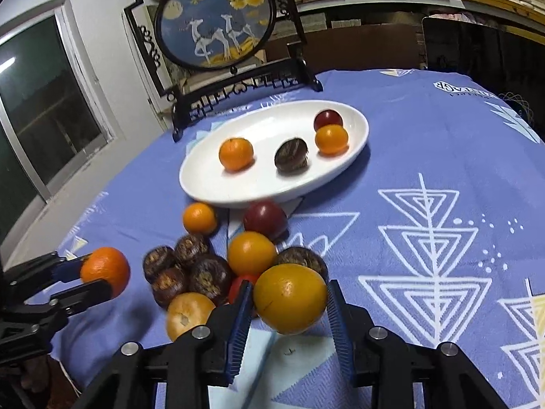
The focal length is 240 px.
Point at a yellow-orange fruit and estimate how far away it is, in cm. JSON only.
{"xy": [290, 298], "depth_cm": 10.8}
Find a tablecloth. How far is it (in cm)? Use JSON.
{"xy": [458, 88], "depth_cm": 38.7}
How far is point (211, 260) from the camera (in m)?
0.195
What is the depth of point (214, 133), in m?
0.375
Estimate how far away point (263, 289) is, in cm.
11.7
